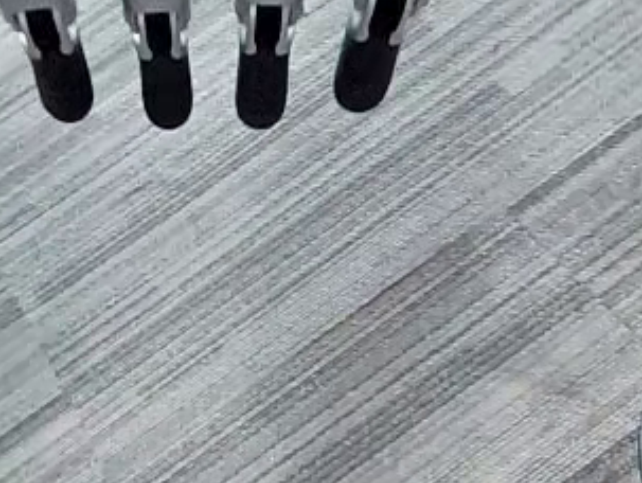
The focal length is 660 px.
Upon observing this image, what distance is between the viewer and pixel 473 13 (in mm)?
655

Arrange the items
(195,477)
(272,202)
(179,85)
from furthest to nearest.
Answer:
(272,202) > (195,477) > (179,85)

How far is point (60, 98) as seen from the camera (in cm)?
17.2

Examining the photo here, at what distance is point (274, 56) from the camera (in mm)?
169

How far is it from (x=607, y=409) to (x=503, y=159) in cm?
22.0

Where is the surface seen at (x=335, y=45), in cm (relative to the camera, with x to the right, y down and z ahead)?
(1.3, -19.1, 66.0)

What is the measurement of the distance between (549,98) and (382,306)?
0.789ft

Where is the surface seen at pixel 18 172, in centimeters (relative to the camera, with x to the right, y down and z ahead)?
(-31.0, -7.1, 65.0)

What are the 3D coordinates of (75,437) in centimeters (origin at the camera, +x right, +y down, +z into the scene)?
(-21.2, 16.9, 54.8)

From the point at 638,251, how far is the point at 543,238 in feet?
0.234

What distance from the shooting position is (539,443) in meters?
0.522

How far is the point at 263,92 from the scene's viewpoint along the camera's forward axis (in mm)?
179

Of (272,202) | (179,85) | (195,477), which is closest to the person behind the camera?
(179,85)

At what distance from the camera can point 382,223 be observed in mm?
592

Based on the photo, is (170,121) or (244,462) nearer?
(170,121)

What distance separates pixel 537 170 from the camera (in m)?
0.597

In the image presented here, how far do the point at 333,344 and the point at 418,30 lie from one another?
314 millimetres

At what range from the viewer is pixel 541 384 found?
1.760ft

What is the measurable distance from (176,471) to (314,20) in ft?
1.470

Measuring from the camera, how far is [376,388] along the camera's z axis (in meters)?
0.543

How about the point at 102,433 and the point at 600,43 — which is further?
the point at 600,43

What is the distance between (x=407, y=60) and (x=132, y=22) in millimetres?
517

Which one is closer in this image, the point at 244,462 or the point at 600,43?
the point at 244,462
